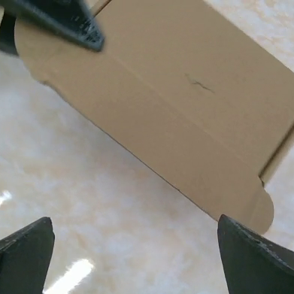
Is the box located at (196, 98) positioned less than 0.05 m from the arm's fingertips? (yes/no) no
